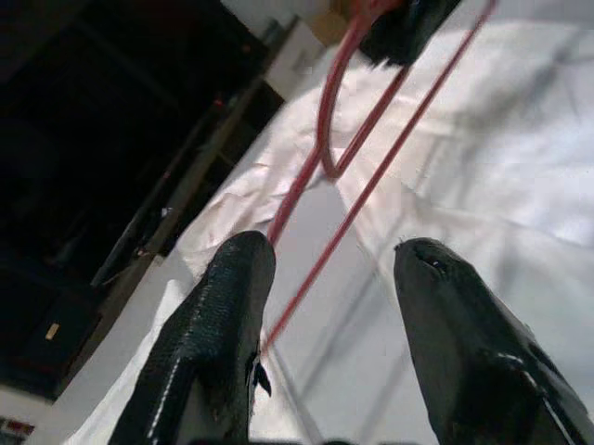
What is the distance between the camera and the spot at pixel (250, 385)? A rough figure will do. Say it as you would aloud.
seven centimetres

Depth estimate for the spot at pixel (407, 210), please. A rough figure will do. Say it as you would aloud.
twenty-nine centimetres

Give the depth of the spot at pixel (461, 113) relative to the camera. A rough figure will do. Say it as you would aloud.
twenty-eight centimetres

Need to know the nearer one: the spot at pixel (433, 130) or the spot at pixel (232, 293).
the spot at pixel (232, 293)

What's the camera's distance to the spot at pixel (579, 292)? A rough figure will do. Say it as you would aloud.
sixteen centimetres

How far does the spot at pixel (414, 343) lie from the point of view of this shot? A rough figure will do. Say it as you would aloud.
nine centimetres

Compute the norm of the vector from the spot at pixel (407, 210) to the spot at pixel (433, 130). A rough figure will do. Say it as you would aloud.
seven centimetres

